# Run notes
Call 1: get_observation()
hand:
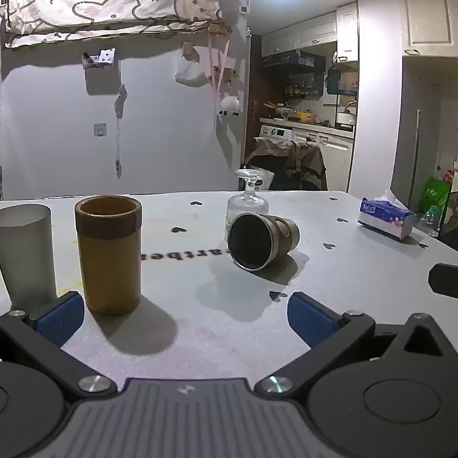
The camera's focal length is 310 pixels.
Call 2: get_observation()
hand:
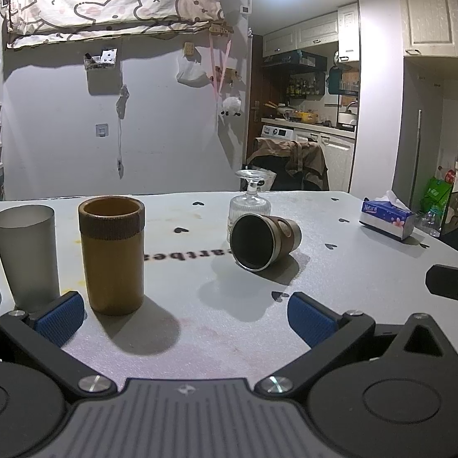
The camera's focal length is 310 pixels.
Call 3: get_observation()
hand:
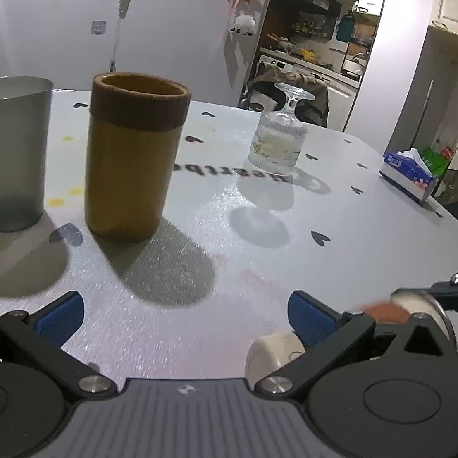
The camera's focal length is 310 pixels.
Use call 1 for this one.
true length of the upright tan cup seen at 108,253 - 13.9 cm
